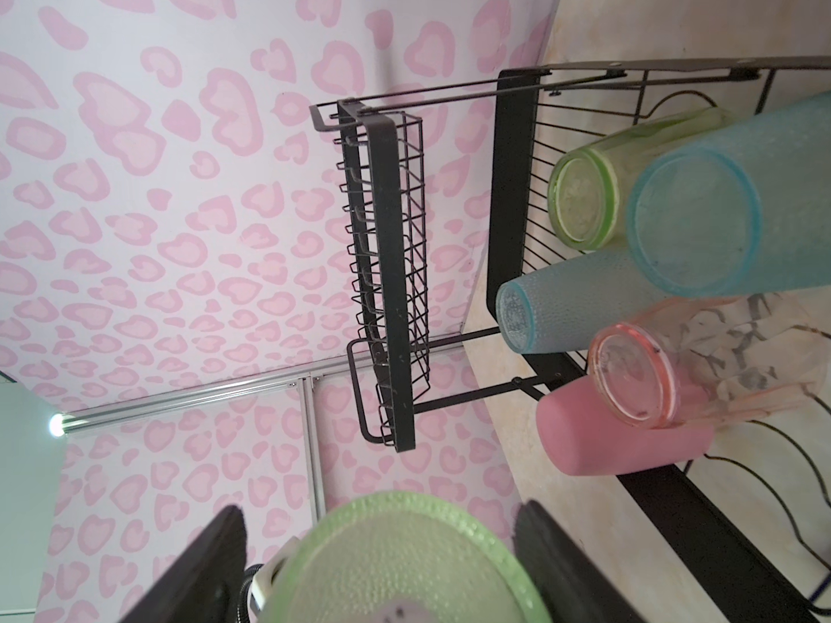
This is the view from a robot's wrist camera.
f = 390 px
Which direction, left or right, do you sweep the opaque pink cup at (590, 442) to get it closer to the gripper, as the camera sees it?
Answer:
Left.
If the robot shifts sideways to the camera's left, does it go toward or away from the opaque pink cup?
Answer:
Away from.
